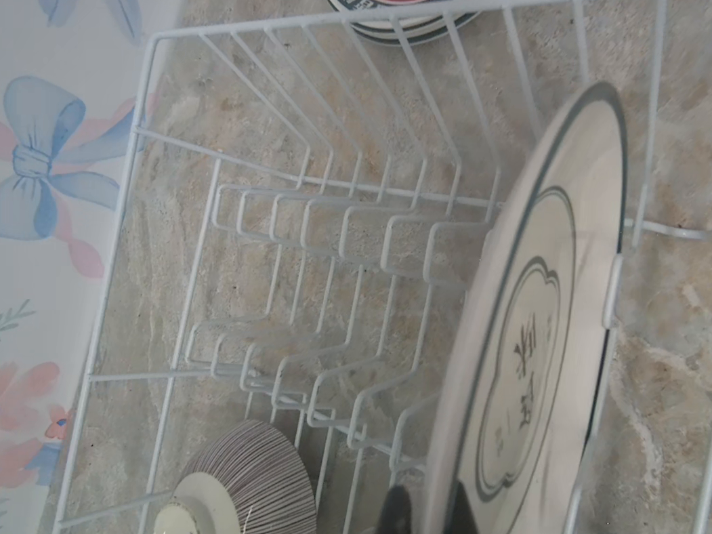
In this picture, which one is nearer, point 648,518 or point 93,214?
point 648,518

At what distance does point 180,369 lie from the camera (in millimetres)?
432

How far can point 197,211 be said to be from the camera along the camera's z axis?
0.44m

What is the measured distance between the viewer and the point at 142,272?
0.48m

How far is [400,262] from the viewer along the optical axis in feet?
1.01

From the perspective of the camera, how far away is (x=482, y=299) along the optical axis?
0.08 m

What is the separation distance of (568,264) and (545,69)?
155 mm

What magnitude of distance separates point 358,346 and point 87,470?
1.166 feet

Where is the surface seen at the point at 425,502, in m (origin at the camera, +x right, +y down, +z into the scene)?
(0.013, 0.038, 0.080)

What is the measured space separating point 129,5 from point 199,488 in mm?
433

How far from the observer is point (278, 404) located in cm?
34.6

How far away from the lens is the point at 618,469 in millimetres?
222

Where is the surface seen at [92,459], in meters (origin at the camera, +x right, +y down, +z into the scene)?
(-0.259, 0.180, 0.506)

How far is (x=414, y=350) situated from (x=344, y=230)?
94 millimetres

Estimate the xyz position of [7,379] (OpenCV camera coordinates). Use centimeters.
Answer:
(-34.5, 10.4, 51.7)

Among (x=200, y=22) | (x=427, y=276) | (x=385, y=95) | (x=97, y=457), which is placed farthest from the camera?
(x=97, y=457)

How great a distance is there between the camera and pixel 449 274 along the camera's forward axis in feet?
0.94

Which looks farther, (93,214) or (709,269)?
(93,214)

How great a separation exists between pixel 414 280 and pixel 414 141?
88 mm

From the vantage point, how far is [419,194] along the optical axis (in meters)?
0.30

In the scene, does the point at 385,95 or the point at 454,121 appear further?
the point at 385,95

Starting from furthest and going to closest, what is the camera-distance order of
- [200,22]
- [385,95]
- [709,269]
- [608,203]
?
[200,22], [385,95], [709,269], [608,203]

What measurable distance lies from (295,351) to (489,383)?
0.849 feet
